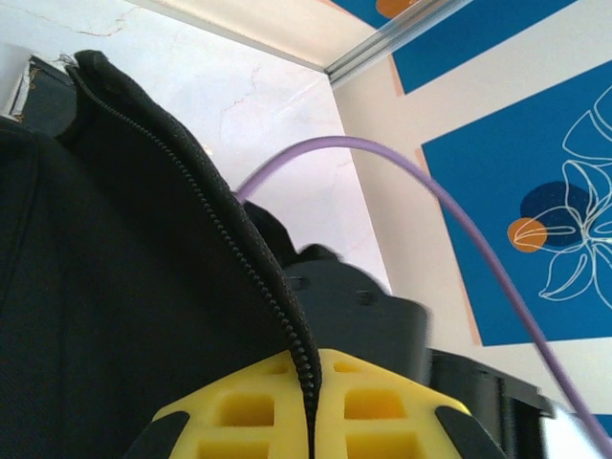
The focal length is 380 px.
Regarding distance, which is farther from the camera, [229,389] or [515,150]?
[515,150]

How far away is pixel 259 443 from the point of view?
0.059m

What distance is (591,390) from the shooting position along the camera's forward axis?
0.616 meters

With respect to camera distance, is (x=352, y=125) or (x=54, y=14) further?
(x=352, y=125)

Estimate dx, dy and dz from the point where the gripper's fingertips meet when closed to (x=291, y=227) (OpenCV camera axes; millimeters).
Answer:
(-27, -35, 504)

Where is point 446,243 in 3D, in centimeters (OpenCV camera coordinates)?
(27.8, 3.2, 75.0)

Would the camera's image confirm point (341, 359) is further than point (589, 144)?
No

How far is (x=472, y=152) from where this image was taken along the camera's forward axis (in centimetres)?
70.6

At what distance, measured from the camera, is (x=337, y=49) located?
79.1 cm

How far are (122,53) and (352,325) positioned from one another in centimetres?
47.7

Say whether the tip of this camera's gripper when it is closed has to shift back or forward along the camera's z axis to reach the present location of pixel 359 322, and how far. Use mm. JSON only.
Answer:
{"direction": "forward", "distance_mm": 43}

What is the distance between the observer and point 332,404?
66mm

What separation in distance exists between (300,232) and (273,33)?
1.224 feet

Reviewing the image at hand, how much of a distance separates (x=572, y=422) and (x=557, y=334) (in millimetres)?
533

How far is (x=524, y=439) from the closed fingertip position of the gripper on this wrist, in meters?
0.159

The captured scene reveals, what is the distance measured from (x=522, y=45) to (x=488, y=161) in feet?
0.660

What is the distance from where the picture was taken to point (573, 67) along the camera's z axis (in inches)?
23.65

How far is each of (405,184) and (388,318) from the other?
689mm

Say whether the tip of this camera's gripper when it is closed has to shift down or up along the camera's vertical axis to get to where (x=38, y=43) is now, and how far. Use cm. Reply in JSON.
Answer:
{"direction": "up", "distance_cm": 22.7}

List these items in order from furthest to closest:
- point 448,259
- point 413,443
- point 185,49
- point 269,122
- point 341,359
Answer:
point 448,259
point 269,122
point 185,49
point 341,359
point 413,443

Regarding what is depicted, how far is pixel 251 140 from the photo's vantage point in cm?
58.7

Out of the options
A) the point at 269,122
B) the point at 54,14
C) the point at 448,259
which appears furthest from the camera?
the point at 448,259

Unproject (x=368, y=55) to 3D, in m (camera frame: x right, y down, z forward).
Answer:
(0.132, -0.366, 0.800)

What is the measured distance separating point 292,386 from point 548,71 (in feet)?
2.440

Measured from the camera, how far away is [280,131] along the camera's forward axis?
0.646 metres

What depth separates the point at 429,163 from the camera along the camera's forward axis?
2.486 ft

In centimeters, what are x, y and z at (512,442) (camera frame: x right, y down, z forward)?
(10.0, 10.5, 18.2)
